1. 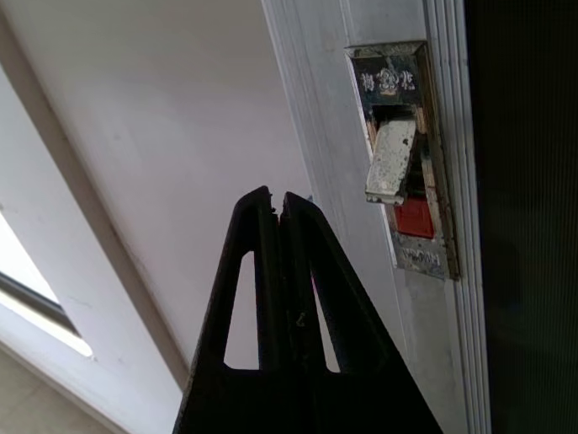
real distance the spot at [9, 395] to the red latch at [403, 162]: 244.7 cm
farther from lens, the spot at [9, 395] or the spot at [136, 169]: The spot at [9, 395]
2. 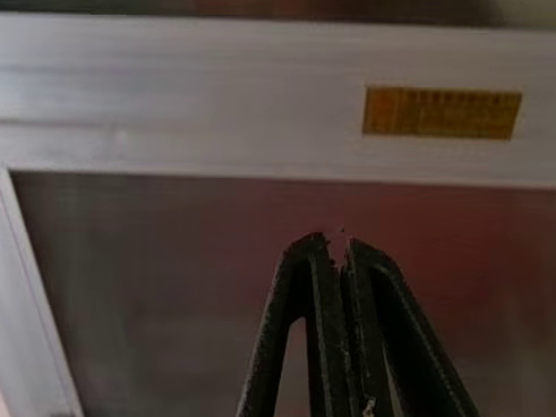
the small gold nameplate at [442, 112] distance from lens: 45.4 cm
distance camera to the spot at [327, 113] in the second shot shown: 46.0 cm
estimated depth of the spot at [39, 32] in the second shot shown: 43.7 cm
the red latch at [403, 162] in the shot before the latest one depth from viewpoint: 19.6 cm
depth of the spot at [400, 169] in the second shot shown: 48.2 cm
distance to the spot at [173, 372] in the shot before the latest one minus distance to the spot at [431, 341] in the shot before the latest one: 89.7 cm
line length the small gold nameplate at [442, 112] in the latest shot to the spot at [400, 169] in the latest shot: 4.8 cm
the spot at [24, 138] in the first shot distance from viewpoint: 89.4 cm
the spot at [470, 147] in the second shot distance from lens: 46.8 cm
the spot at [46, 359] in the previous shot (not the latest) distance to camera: 195.2 cm
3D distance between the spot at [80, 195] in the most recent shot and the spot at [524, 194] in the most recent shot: 30.3 cm
